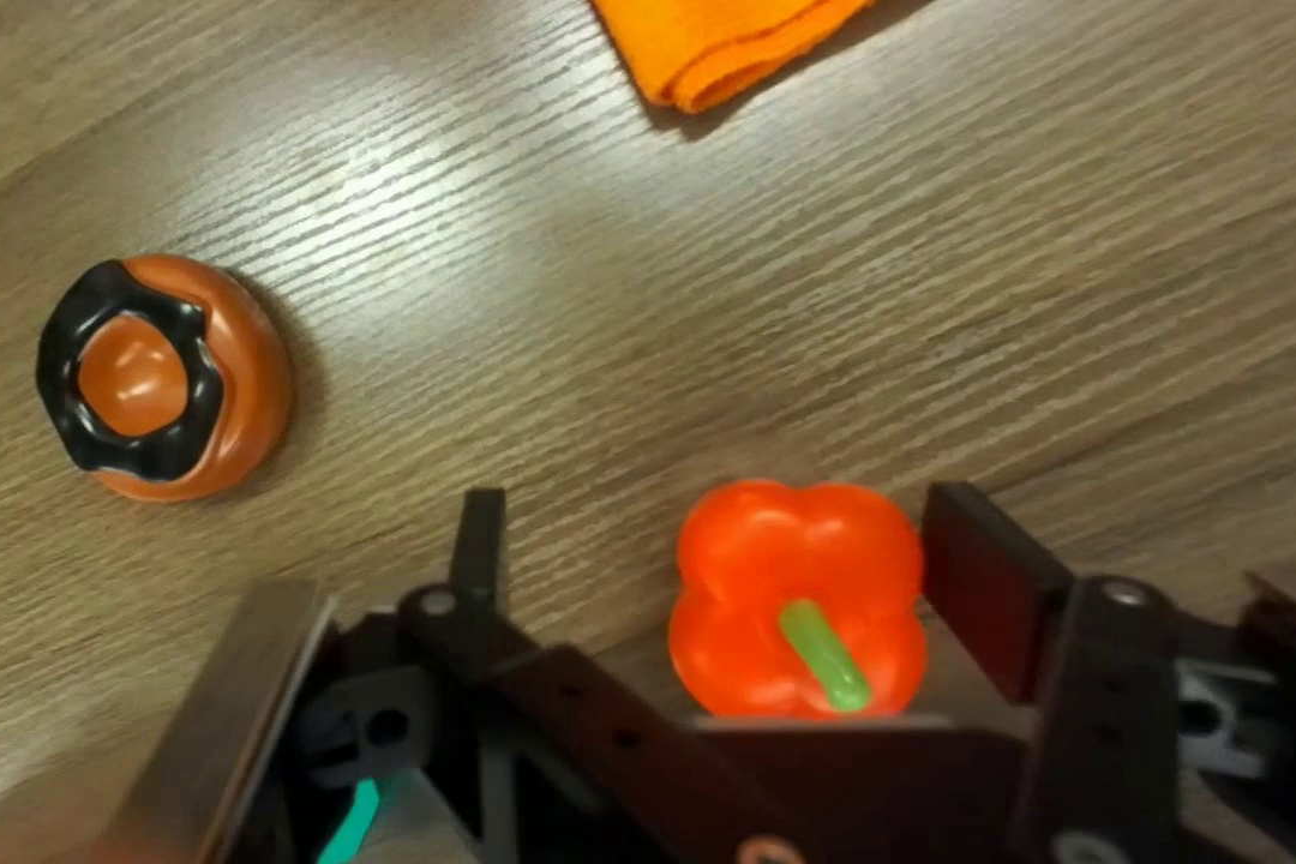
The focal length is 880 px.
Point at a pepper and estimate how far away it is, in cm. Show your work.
Location: (792, 564)
Edges: (679, 595), (917, 604)
Apparent span = sqrt((917 - 679)^2 + (604 - 595)^2) = 238 px
Physical span: about 4.6 cm
Depth = focal length * physical span / apparent span = 880 * 4.6 / 238 = 17.0 cm
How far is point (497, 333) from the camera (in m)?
0.219
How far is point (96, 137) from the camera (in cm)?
23.0
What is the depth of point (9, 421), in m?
0.240
